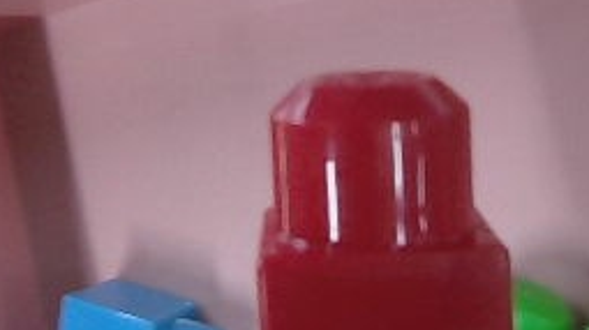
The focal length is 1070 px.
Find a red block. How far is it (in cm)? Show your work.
Location: (384, 275)
Edge pixels: (262, 319), (509, 305)
Span in the image = sqrt((509 - 262)^2 + (319 - 305)^2) = 247 px
Physical span ≈ 3.1 cm
Distance = focal length * physical span / span in the image = 1070 * 3.1 / 247 = 13.4 cm
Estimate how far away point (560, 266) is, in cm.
34.2
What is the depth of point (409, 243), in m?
0.134
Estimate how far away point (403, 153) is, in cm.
13.4
